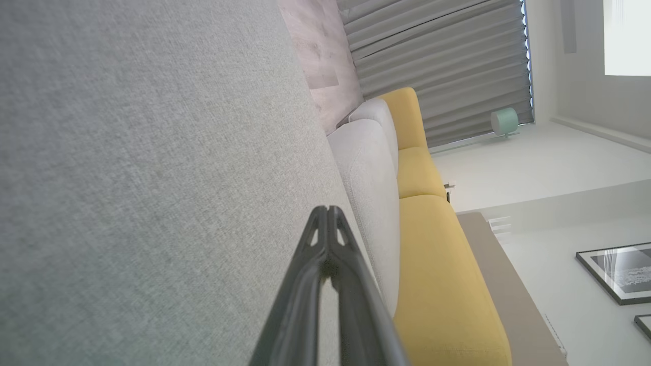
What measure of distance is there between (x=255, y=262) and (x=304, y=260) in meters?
0.121

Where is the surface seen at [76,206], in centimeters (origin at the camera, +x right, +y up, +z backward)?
(-10.3, -0.5, -9.8)

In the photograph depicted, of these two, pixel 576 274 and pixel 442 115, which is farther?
pixel 442 115

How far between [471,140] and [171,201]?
3810 millimetres

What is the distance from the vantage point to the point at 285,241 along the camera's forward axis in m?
0.221

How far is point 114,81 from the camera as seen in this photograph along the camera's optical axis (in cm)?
12.0

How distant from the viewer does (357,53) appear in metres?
3.282

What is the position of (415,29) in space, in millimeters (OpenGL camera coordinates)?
(1117, 2047, -3016)

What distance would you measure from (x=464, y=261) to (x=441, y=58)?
2.970 m

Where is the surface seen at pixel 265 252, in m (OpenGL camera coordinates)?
(-0.047, -0.046, -0.194)

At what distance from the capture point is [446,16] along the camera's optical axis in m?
2.886

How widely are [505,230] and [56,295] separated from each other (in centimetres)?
222.7

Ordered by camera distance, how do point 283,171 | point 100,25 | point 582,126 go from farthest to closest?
point 582,126, point 283,171, point 100,25

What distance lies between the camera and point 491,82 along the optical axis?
304.5 cm

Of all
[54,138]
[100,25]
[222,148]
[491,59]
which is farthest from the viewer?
[491,59]

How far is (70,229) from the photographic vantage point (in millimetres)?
95

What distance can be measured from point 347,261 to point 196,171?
4.84 inches

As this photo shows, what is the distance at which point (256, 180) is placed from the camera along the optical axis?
0.203m

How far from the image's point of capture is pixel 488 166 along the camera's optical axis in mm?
2418

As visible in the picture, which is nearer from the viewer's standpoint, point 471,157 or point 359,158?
point 359,158

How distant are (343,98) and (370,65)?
137.3 centimetres

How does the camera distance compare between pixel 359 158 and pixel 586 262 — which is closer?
pixel 359 158

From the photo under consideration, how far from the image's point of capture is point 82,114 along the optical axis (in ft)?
0.345
